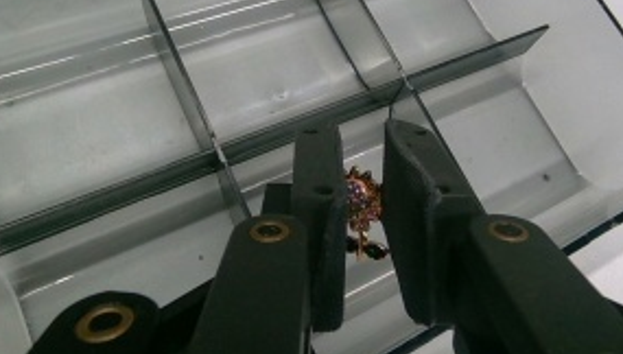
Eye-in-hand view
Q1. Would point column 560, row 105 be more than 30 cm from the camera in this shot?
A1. no

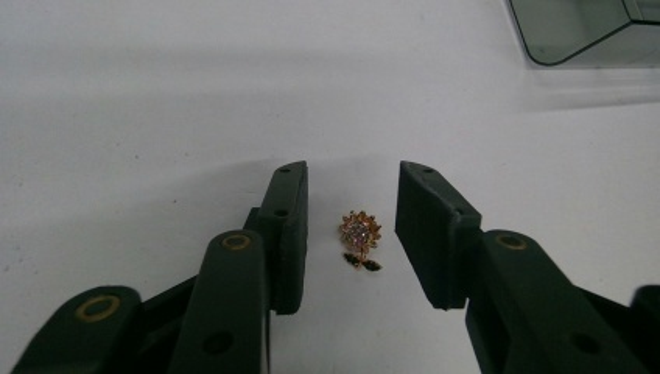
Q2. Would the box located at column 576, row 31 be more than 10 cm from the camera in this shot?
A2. yes

